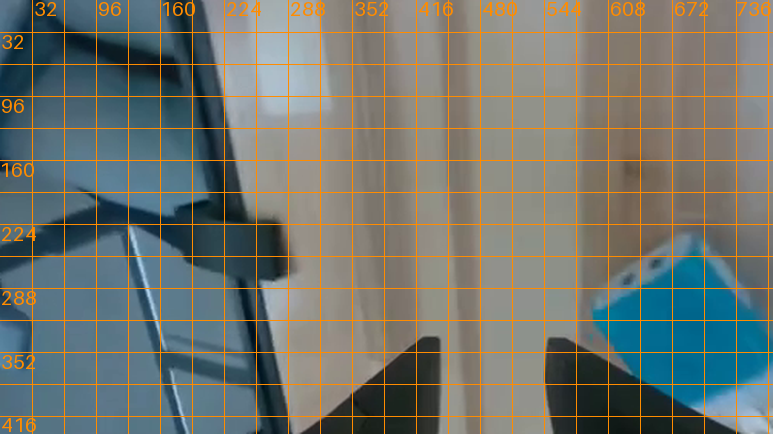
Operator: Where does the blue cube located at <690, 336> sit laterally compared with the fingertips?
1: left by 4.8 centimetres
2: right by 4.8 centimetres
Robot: 2
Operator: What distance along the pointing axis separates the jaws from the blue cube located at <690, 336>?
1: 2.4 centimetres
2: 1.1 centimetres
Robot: 2
